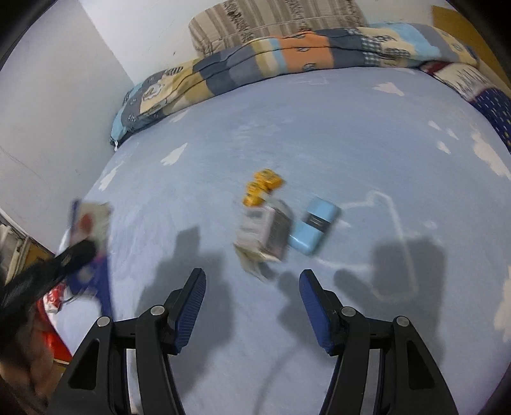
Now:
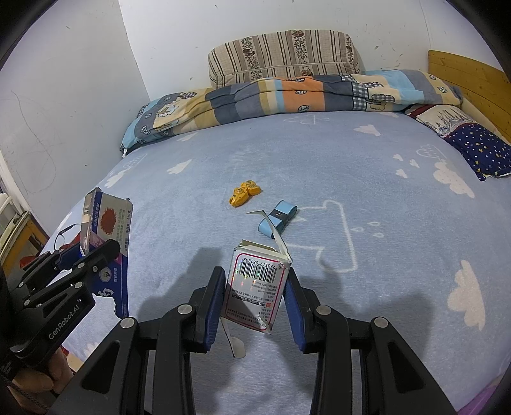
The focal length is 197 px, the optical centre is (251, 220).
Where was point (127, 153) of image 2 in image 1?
[118, 146]
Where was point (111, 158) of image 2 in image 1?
[104, 156]
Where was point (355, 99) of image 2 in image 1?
[366, 54]
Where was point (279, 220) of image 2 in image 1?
[317, 230]
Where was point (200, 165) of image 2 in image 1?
[197, 150]
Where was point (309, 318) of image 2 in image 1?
on the gripper
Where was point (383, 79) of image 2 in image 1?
[394, 32]
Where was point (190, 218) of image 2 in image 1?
[195, 228]
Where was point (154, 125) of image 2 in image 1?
[141, 110]
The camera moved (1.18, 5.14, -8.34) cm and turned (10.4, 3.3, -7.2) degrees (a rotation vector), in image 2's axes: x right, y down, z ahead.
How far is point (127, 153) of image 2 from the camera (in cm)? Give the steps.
Match in image 1: (118, 146)
Lens distortion: too large to triangulate
Depth: about 89.2 cm
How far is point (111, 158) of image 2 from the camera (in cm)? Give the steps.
Match in image 1: (104, 156)
Lens distortion: too large to triangulate
Depth: about 82.9 cm
